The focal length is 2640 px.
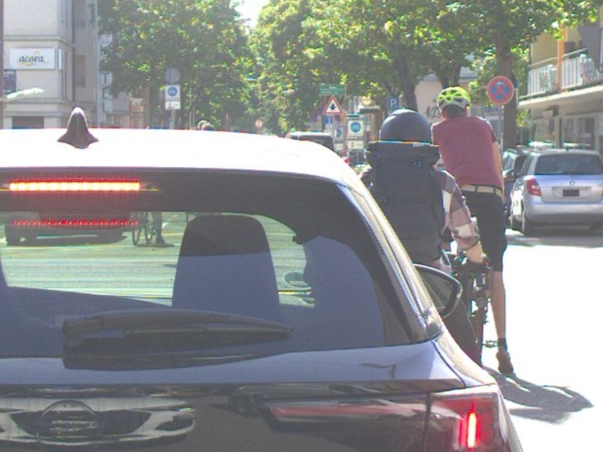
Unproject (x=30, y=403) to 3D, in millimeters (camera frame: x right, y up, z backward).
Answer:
(-460, -298, -4473)

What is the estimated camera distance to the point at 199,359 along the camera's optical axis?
184 inches

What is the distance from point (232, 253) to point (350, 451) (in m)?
0.52

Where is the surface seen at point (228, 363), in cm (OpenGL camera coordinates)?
(-13, -24, -464)

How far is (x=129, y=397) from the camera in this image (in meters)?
4.54

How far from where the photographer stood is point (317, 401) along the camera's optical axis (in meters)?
4.66

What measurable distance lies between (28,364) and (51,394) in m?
0.06

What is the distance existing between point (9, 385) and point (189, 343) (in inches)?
12.8

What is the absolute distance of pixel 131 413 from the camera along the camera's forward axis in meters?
4.55

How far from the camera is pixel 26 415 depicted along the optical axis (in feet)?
14.9

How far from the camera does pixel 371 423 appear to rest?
4587 millimetres

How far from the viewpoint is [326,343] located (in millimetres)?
4763

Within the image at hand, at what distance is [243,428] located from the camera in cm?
446

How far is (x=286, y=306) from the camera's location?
4.80 m

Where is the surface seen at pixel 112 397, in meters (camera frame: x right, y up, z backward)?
(-0.33, -0.30, -4.59)

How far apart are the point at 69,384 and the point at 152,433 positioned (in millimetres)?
186
